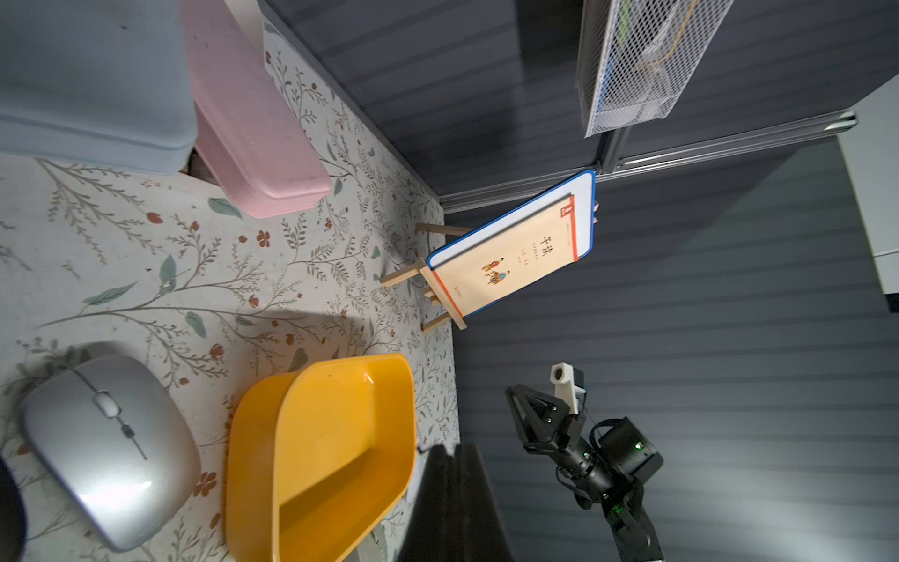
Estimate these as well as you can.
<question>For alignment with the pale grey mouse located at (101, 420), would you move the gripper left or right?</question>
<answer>left</answer>
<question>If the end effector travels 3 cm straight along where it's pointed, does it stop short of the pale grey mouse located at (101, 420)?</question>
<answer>yes</answer>
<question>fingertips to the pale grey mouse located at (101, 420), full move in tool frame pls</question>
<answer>19.2 cm to the left, 5.5 cm down and 6.0 cm forward</answer>
